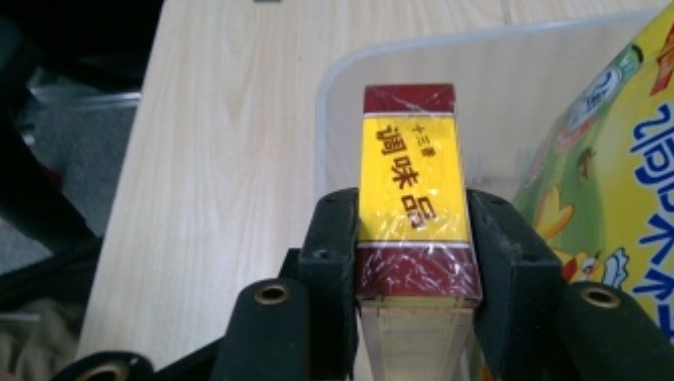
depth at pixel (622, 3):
28cm
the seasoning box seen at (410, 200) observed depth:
9cm
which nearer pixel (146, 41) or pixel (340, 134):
pixel (340, 134)
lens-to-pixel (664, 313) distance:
9cm
